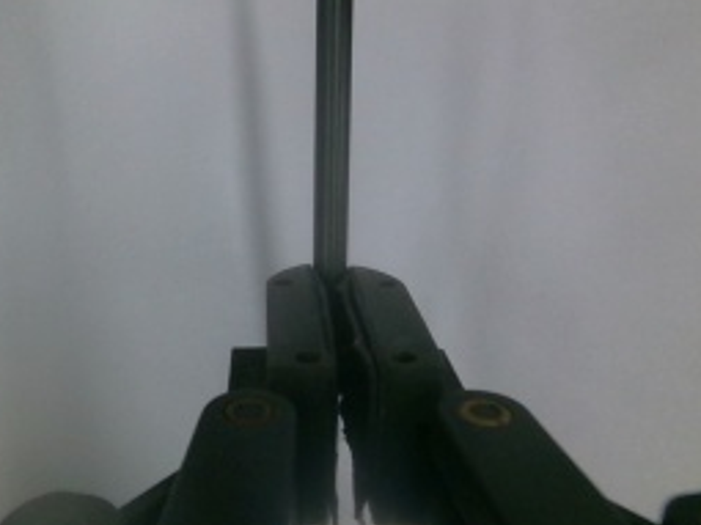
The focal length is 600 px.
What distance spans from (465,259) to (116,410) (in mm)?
101

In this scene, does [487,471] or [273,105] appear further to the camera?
[273,105]

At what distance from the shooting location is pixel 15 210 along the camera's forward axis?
0.155m

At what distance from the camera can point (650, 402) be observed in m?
0.164

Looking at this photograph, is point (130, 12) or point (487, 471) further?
point (130, 12)

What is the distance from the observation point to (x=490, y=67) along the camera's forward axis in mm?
171

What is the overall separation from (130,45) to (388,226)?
0.088 m

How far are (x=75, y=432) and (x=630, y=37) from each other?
18.5 cm

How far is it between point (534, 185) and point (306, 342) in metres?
0.107

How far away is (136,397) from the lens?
152 mm

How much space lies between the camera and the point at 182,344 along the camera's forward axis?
0.155 meters

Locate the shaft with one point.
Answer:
(328, 103)

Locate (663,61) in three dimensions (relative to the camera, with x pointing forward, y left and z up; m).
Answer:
(0.175, -0.084, 0.054)

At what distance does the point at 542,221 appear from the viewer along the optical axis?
0.549 feet

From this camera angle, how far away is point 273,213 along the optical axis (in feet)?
0.529

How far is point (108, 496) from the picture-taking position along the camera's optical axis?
14.9 centimetres

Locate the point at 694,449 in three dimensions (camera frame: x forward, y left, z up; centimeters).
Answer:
(16.4, -8.8, -4.8)

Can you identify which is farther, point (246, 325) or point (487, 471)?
point (246, 325)
